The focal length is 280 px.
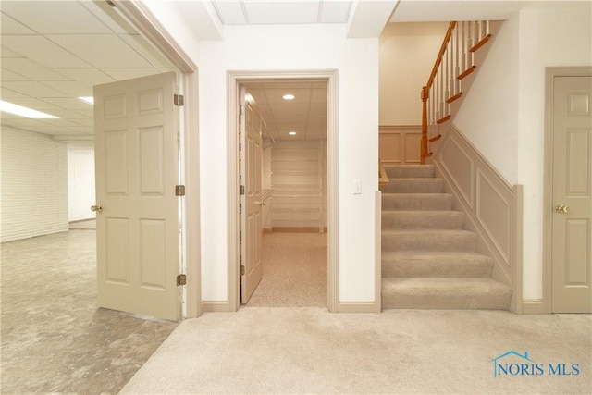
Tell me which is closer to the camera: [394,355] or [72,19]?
[394,355]

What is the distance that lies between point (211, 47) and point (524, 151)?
300cm

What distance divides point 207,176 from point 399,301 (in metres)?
2.14

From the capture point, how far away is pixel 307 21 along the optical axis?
2.53 m

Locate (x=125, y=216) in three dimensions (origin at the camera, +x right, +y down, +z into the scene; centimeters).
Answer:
(-157, 17, 259)

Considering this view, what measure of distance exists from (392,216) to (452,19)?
6.67 feet

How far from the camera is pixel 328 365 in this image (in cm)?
182

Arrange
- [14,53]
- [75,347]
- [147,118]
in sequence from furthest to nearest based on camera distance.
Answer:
[14,53] > [147,118] > [75,347]

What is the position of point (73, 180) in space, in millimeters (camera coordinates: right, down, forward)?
(-7504, -562, 9477)

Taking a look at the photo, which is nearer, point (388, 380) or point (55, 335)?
point (388, 380)

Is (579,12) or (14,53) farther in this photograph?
(14,53)

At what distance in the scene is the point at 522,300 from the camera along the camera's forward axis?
253cm

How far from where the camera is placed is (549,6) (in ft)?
7.97

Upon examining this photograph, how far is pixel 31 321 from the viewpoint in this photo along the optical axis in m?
2.49

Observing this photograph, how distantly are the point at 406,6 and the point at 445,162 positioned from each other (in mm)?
2276

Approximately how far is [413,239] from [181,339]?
2472 mm

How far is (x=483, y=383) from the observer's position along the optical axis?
1653mm

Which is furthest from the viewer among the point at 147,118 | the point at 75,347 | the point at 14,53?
the point at 14,53

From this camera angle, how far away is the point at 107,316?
2.57 metres

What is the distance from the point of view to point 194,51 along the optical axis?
2488 millimetres

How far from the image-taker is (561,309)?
8.26ft

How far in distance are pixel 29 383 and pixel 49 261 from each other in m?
3.67

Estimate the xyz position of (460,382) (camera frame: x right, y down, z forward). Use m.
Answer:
(0.97, 1.09, 1.66)
